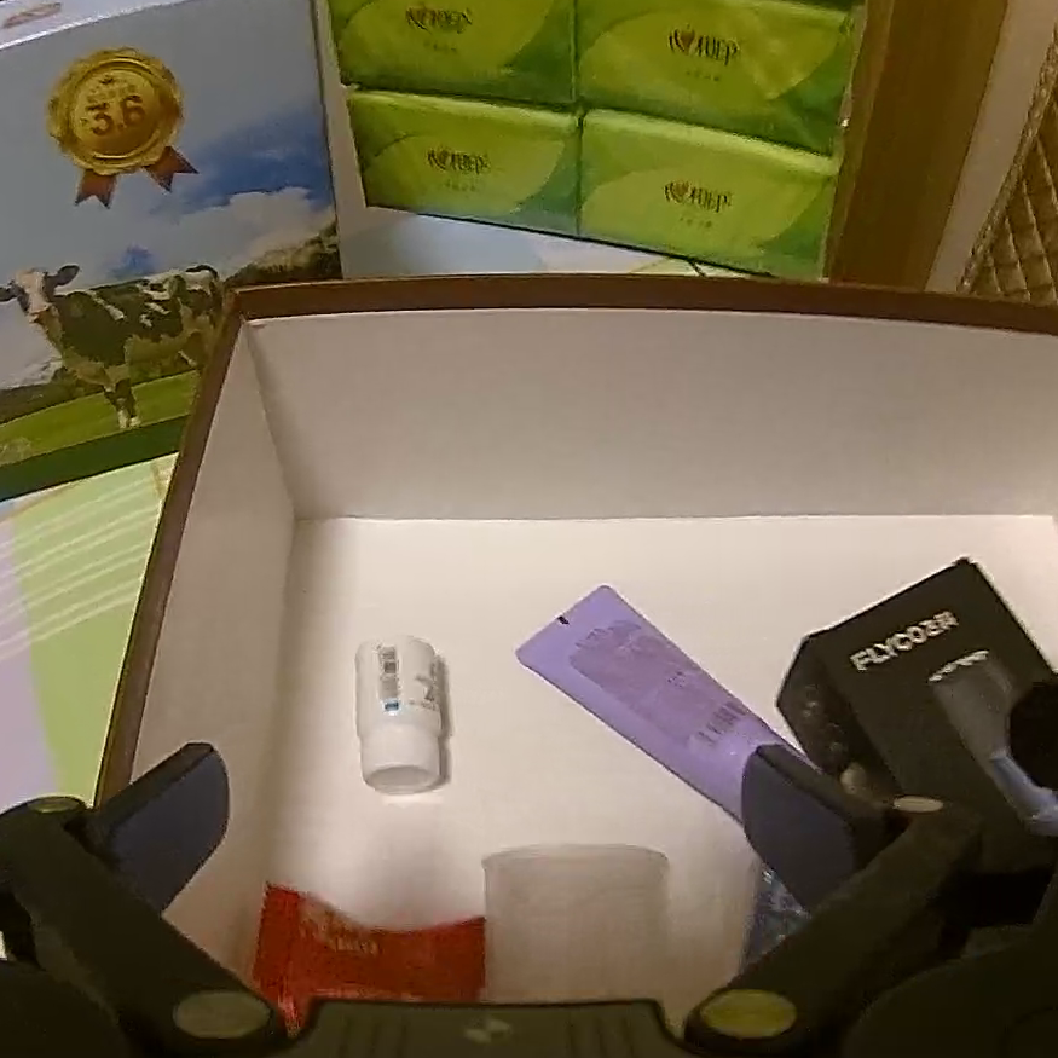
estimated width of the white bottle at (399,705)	0.027 m.
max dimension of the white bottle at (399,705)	0.051 m.
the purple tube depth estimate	0.311 m.
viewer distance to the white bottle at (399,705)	0.285 m.
